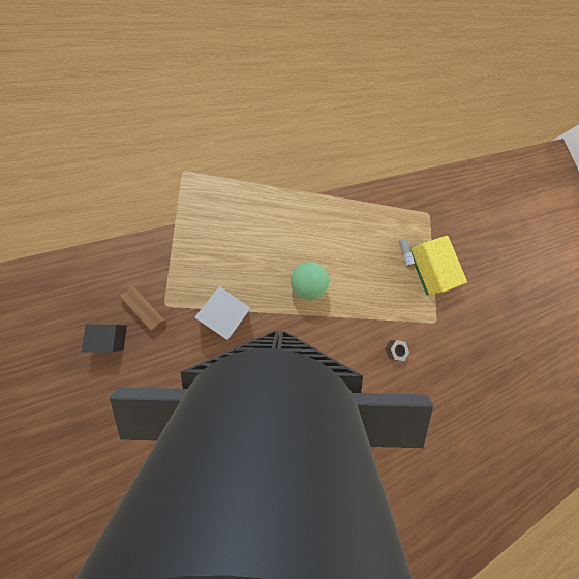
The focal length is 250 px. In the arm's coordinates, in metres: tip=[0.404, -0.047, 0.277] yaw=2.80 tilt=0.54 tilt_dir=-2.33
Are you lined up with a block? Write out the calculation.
Block: at (222, 312)
Where the gripper would land: (250, 334)
Error right in the picture ≈ -0.041 m
Error up in the picture ≈ 0.029 m
Picture right, in the arm's axes = (cos(yaw), sin(yaw)) = (cos(2.80), sin(2.80)) = (-0.942, 0.335)
Picture up, in the arm's axes = (-sin(yaw), cos(yaw)) = (-0.335, -0.942)
Move = error right * picture right + error up * picture up = -0.041 * (-0.942, 0.335) + 0.029 * (-0.335, -0.942) = (0.029, -0.041) m
Goal = tip + move = (0.404, -0.047) + (0.029, -0.041) = (0.433, -0.088) m
Distance to move = sqrt(0.029^2 + (-0.041)^2) = 0.050 m
Lined up (within 0.02 m)? 0.050 >= 0.02, so no
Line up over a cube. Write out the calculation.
Cube: at (103, 337)
Where the gripper would land: (250, 334)
Error right in the picture ≈ -0.185 m
Error up in the picture ≈ -0.006 m
Picture right, in the arm's axes = (cos(yaw), sin(yaw)) = (cos(2.80), sin(2.80)) = (-0.942, 0.335)
Picture up, in the arm's axes = (-sin(yaw), cos(yaw)) = (-0.335, -0.942)
Move = error right * picture right + error up * picture up = -0.185 * (-0.942, 0.335) + (-0.006) * (-0.335, -0.942) = (0.176, -0.056) m
Goal = tip + move = (0.404, -0.047) + (0.176, -0.056) = (0.580, -0.103) m
Distance to move = sqrt(0.176^2 + (-0.056)^2) = 0.185 m
Already lined up (within 0.02 m)? 0.185 >= 0.02, so no
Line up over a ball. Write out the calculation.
Ball: at (309, 280)
Where the gripper would land: (250, 334)
Error right in the picture ≈ 0.079 m
Error up in the picture ≈ 0.080 m
Picture right, in the arm's axes = (cos(yaw), sin(yaw)) = (cos(2.80), sin(2.80)) = (-0.942, 0.335)
Picture up, in the arm's axes = (-sin(yaw), cos(yaw)) = (-0.335, -0.942)
Move = error right * picture right + error up * picture up = 0.079 * (-0.942, 0.335) + 0.080 * (-0.335, -0.942) = (-0.101, -0.049) m
Goal = tip + move = (0.404, -0.047) + (-0.101, -0.049) = (0.303, -0.096) m
Distance to move = sqrt((-0.101)^2 + (-0.049)^2) = 0.112 m
Already lined up (within 0.02 m)? 0.112 >= 0.02, so no
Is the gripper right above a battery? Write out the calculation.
Battery: at (406, 251)
Where the gripper would land: (250, 334)
Error right in the picture ≈ 0.284 m
Error up in the picture ≈ 0.159 m
Picture right, in the arm's axes = (cos(yaw), sin(yaw)) = (cos(2.80), sin(2.80)) = (-0.942, 0.335)
Picture up, in the arm's axes = (-sin(yaw), cos(yaw)) = (-0.335, -0.942)
Move = error right * picture right + error up * picture up = 0.284 * (-0.942, 0.335) + 0.159 * (-0.335, -0.942) = (-0.321, -0.055) m
Goal = tip + move = (0.404, -0.047) + (-0.321, -0.055) = (0.083, -0.102) m
Distance to move = sqrt((-0.321)^2 + (-0.055)^2) = 0.326 m
Lined up (within 0.02 m)? 0.326 >= 0.02, so no
